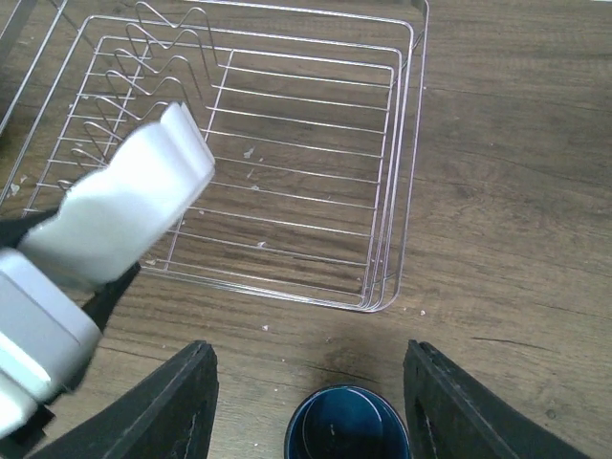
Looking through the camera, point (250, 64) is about 47.2 cm away.
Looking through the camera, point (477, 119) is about 43.3 cm away.
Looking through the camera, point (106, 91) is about 46.8 cm away.
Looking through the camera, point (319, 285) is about 37.9 cm away.
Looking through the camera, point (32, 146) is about 44.7 cm away.
